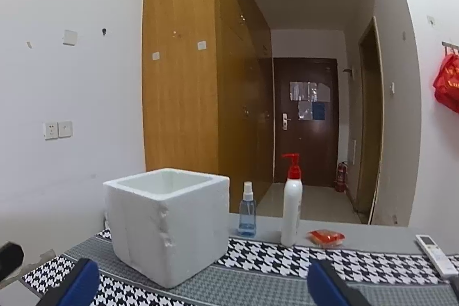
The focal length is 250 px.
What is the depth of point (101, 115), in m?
1.42
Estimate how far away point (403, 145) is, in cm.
126.0
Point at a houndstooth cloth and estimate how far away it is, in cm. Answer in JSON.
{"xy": [243, 302], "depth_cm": 35.9}
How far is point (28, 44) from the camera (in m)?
0.86
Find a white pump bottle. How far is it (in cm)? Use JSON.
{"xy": [291, 206], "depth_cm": 50.0}
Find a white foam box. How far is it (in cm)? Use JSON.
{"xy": [167, 223], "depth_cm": 36.8}
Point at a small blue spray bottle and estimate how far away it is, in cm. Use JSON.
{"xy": [247, 215], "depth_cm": 57.9}
